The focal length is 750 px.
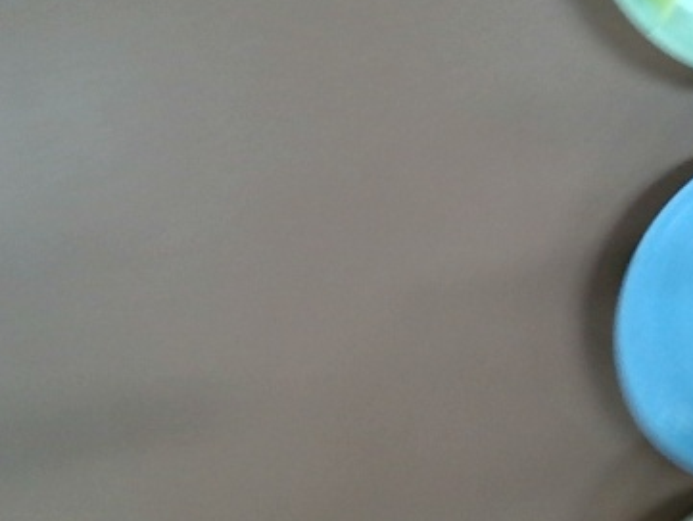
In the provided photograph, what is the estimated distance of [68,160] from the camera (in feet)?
1.31

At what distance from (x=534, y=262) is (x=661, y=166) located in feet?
0.28

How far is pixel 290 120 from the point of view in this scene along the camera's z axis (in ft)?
1.29

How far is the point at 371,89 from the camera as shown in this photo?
1.275 ft

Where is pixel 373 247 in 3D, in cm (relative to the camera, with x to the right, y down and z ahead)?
(1.5, -0.7, 40.5)

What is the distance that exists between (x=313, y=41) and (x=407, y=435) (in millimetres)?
221

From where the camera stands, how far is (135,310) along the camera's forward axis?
41.4 cm

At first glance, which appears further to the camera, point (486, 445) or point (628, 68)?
point (486, 445)

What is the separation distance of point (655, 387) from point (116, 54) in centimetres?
33.5

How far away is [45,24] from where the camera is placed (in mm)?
387

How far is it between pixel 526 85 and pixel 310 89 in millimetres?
112

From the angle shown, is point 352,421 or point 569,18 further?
point 352,421

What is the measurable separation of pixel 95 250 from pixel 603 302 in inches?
10.96

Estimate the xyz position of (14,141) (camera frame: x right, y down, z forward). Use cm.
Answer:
(-16.7, -5.9, 39.8)

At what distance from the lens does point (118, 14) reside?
38.5cm

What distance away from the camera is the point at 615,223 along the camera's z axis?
1.308ft

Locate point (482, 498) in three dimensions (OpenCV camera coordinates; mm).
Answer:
(82, 143, 432)

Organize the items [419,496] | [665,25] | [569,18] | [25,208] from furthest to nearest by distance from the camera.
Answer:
[419,496] > [25,208] > [569,18] > [665,25]

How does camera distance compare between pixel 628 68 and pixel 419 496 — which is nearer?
pixel 628 68

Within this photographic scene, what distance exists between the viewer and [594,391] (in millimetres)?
418

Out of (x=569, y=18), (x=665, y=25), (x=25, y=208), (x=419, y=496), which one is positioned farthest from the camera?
(x=419, y=496)

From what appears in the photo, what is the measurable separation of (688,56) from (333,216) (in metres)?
0.20

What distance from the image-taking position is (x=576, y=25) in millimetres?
379
